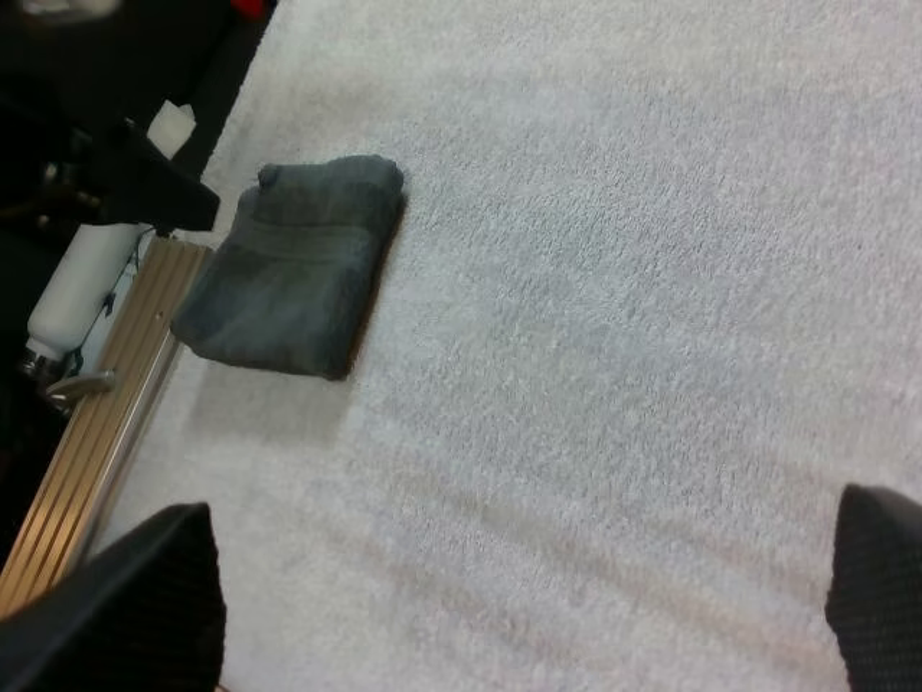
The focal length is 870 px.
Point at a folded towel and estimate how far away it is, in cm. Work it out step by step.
Pixel: (294, 267)
Edges: (253, 368), (323, 163)
Size in pixels = sqrt((323 - 253)**2 + (368 - 163)**2) = 217 px
True size ~ 14.8 cm
Distance from the camera = focal length * true size / size in pixels = 870 * 14.8 / 217 = 59.3 cm
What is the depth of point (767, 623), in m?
0.364
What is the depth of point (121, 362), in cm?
67.1
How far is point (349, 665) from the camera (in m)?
0.475
